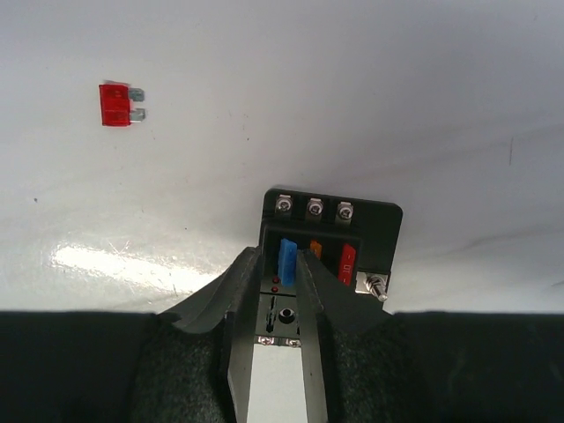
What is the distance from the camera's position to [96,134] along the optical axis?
163 millimetres

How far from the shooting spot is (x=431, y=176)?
17.3 cm

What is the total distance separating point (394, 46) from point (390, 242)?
9.4 centimetres

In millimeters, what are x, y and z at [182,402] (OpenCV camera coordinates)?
(-14, 26, 47)

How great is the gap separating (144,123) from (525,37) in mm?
182

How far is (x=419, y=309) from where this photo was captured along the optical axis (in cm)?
19.1

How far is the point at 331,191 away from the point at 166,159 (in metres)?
0.082

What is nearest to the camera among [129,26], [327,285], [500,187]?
[327,285]

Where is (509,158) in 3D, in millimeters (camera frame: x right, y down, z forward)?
(113, -28, 172)

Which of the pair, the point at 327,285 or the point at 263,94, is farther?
the point at 263,94

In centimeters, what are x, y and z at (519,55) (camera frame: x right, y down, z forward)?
(11.0, -7.4, 16.0)

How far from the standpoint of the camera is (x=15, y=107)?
158mm

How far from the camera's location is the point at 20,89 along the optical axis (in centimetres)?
15.7

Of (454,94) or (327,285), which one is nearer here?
(327,285)

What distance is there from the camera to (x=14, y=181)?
167 mm

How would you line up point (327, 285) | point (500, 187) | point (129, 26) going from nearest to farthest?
1. point (327, 285)
2. point (129, 26)
3. point (500, 187)

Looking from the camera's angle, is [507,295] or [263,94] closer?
[263,94]

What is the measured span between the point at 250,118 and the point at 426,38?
88 millimetres

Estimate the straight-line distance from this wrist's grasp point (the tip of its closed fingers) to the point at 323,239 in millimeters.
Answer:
29

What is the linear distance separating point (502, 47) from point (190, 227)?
0.564 feet

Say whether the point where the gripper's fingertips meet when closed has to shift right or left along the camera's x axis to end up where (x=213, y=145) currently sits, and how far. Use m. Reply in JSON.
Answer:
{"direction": "left", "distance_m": 0.028}

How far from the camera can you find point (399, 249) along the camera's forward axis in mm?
182

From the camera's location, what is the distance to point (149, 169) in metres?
0.167

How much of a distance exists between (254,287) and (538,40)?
0.560 ft

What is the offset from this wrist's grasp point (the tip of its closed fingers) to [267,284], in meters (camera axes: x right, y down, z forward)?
(-0.003, 0.017, 0.024)

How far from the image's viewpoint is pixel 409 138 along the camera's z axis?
16.8cm

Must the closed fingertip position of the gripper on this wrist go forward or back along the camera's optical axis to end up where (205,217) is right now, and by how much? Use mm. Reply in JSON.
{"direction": "forward", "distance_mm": 25}
